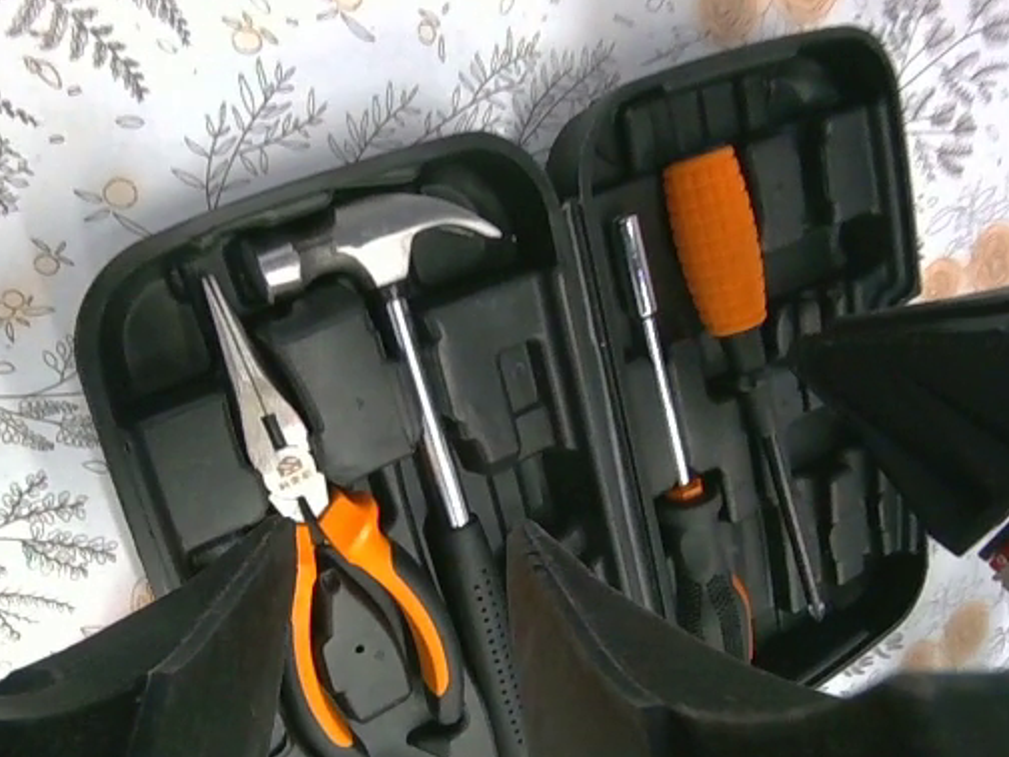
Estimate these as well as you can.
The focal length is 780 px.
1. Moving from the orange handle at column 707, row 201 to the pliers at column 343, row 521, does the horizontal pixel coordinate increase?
no
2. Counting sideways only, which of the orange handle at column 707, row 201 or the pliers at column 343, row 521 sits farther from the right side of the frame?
the pliers
